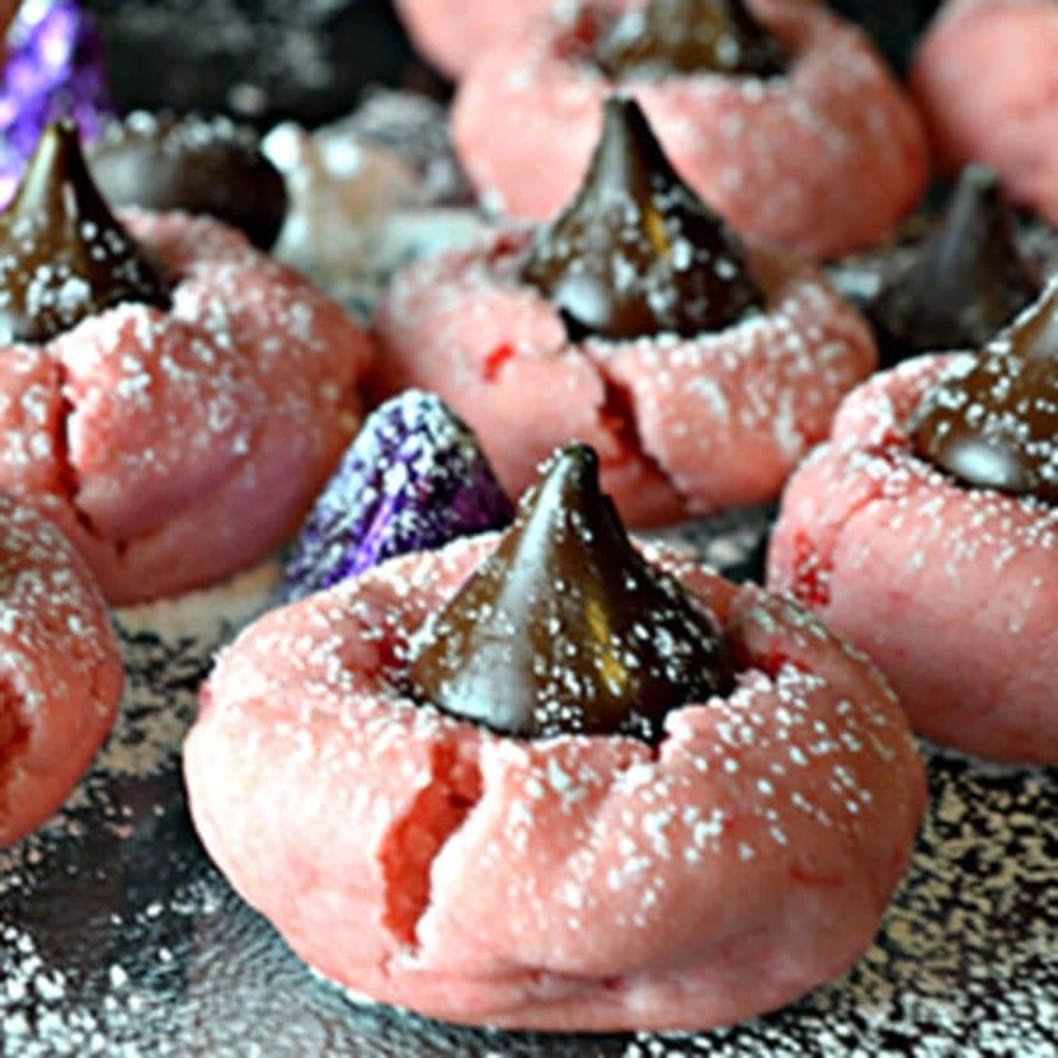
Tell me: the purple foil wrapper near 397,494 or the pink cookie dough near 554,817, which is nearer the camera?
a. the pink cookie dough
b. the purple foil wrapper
a
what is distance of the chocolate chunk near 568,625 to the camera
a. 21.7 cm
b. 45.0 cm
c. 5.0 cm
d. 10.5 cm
a
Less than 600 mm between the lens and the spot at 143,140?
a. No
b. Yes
b
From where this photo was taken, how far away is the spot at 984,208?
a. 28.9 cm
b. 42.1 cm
a
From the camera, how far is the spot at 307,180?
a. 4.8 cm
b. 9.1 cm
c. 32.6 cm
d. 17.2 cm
c
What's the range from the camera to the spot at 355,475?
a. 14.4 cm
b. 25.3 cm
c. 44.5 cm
b
